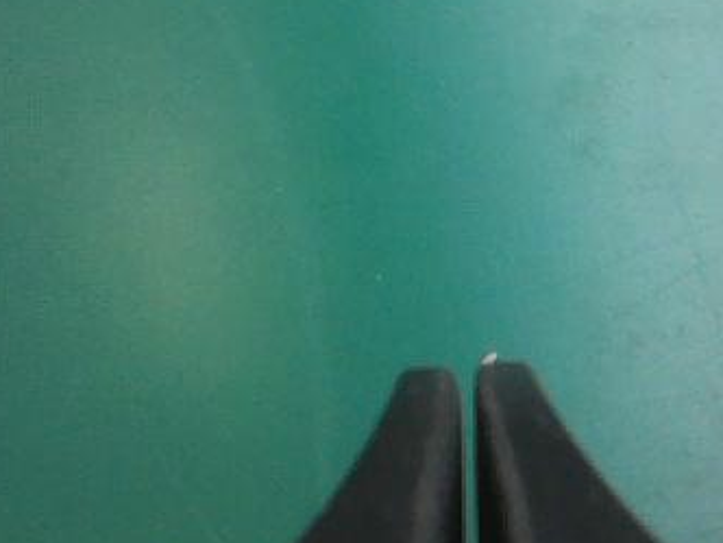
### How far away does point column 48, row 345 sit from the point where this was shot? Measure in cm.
~47.2 cm.

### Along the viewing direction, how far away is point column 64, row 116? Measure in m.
~0.513 m.

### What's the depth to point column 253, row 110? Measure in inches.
~19.2 in.

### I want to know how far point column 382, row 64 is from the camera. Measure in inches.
~18.9 in.

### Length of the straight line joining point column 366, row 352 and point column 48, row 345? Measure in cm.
~13.8 cm.

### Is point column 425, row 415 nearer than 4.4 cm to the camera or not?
No.

